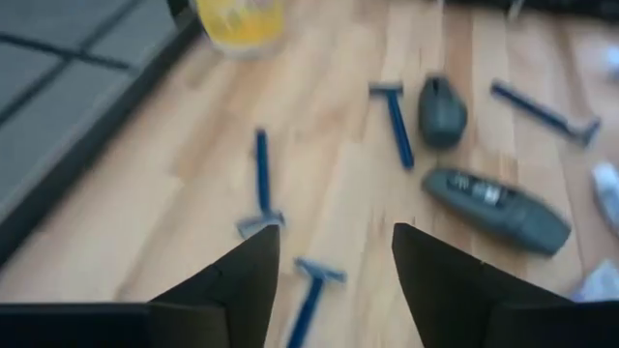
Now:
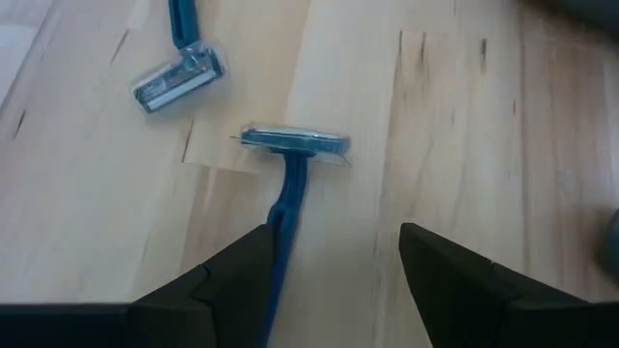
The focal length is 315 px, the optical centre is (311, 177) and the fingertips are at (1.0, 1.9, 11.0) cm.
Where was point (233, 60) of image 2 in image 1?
[288, 215]
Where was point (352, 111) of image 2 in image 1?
[344, 252]
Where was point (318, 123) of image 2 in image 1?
[326, 255]
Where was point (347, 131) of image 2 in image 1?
[341, 266]
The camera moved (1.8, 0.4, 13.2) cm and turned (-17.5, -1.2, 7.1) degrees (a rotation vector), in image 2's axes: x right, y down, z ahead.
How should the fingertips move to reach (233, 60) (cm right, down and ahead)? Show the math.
Same point in image 1: (288, 215)
Lens distortion: small
With the camera's turn undone = (288, 215) rotated by (17.5, 1.2, -7.1) degrees = (293, 120)
Shift in x = 293 - 233 = 60 px
Pixels from centre = 293 - 311 = -18 px
Depth = (focal length * move right - pixels from centre * move ahead) / shift = (315 * 1.8 - (-18) * 13.2) / 60 = (567 - (-237.6)) / 60 = 804.6 / 60 = 13.4 cm
Right of the camera = (x - centre x) * depth / focal length = (233 - 311) * 13.4 / 315 = -3.3 cm
Down from the camera = (y - centre y) * depth / focal length = (60 - 177) * 13.4 / 315 = -5.0 cm
From the fingertips = (right, down, depth) - fingertips = (-3.3, -5.0, 13.4) - (1.0, 1.9, 11.0) = (-4.3, -6.9, 2.4) cm
Is that point where the fingertips would close? no
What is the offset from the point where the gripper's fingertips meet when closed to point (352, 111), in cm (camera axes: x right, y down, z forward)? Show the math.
Same point in image 1: (344, 252)
Lens distortion: small
With the camera's turn undone = (344, 252) rotated by (17.5, 1.2, -7.1) degrees = (353, 150)
Shift in y = 150 - 111 = 39 px
Pixels from centre = 150 - 177 = -27 px
Depth = (focal length * move down - pixels from centre * move ahead) / shift = (315 * 0.4 - (-27) * 13.2) / 39 = (126 - (-356.4)) / 39 = 482.4 / 39 = 12.4 cm
Right of the camera = (x - centre x) * depth / focal length = (352 - 311) * 12.4 / 315 = 1.6 cm
Down from the camera = (y - centre y) * depth / focal length = (111 - 177) * 12.4 / 315 = -2.6 cm
From the fingertips = (right, down, depth) - fingertips = (1.6, -2.6, 12.4) - (1.0, 1.9, 11.0) = (0.6, -4.5, 1.4) cm
Is that point where the fingertips would close? no
